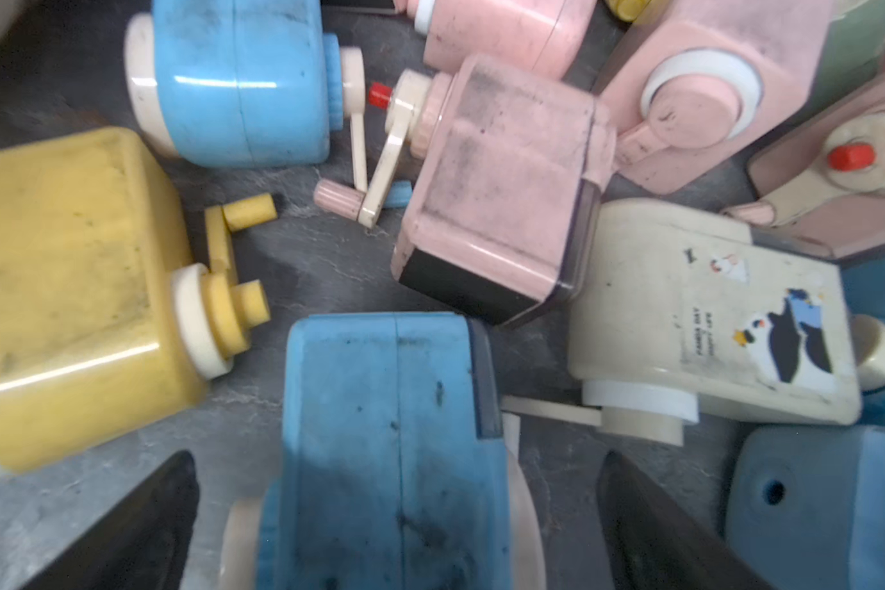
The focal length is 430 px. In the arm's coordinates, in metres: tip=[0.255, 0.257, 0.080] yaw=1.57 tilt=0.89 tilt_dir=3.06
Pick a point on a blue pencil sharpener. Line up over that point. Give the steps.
Blue pencil sharpener: at (388, 392)
Going straight down, the gripper lands at: (393, 481)
Offset right in the image ≈ -0.001 m
Offset up in the image ≈ 0.018 m
Image right, in the arm's axes = (cos(yaw), sin(yaw)) = (cos(1.57), sin(1.57)) = (0.001, 1.000)
Image up, in the arm's axes = (-sin(yaw), cos(yaw)) = (-1.000, 0.001)
Move = offset right × image right + offset up × image up = -0.001 × (0.001, 1.000) + 0.018 × (-1.000, 0.001) = (-0.018, -0.001) m
Target = tip + move = (0.255, 0.257) + (-0.018, -0.001) = (0.237, 0.256) m
Distance to move = √((-0.018)² + (-0.001)²) = 0.018 m
Lined up to begin with (within 0.02 m)? 0.018 < 0.02, so yes
